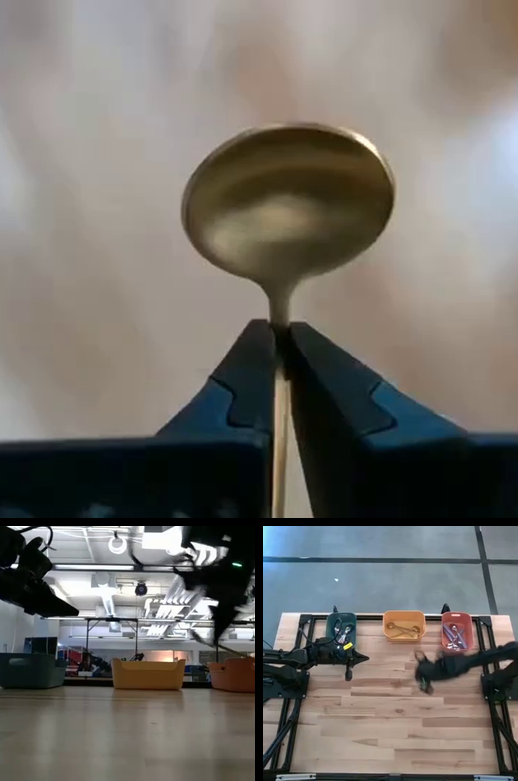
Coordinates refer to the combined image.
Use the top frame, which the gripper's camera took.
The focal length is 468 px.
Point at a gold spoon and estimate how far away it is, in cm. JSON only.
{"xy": [290, 195], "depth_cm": 9.2}
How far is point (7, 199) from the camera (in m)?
0.168
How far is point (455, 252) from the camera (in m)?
0.212
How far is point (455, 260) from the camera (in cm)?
21.2
